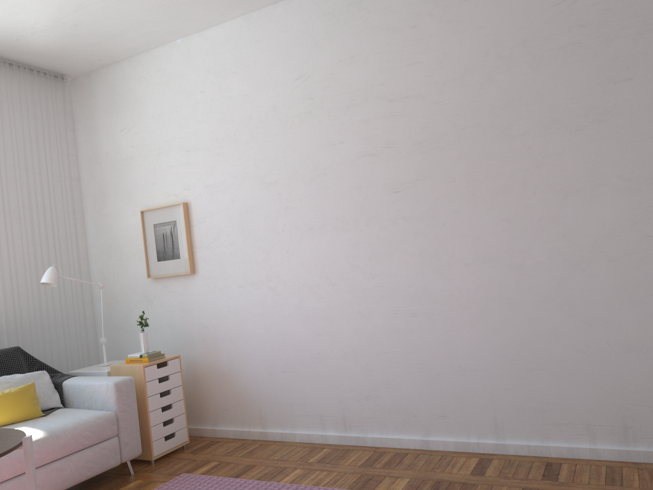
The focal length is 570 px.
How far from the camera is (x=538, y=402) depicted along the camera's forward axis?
3.07 meters

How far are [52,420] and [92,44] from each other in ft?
8.50

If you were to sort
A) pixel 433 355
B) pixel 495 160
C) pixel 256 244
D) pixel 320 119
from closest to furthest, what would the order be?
pixel 495 160 < pixel 433 355 < pixel 320 119 < pixel 256 244

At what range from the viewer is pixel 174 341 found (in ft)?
14.0

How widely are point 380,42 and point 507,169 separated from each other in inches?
43.2

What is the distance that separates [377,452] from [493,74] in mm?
2283

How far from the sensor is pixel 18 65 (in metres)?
4.22

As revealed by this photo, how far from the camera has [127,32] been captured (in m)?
3.93

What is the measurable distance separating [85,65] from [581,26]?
355 cm

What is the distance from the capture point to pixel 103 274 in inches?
181

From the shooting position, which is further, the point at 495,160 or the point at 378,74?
the point at 378,74

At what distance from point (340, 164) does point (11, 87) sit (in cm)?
253

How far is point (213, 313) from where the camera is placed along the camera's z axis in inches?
161

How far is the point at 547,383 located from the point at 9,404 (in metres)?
2.96

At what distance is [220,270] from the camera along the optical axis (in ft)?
13.2

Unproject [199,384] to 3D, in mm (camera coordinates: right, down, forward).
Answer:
(-933, 954, 4167)

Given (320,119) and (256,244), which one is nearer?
(320,119)

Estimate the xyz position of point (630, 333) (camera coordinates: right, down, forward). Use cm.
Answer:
(153, 40, 285)

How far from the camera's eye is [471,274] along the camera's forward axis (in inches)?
126

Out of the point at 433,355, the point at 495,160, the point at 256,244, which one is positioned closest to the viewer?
the point at 495,160

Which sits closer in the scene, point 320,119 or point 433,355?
point 433,355

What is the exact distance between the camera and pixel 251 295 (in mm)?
3921

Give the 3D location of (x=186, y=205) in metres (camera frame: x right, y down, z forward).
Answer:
(-1.03, -0.36, 4.14)
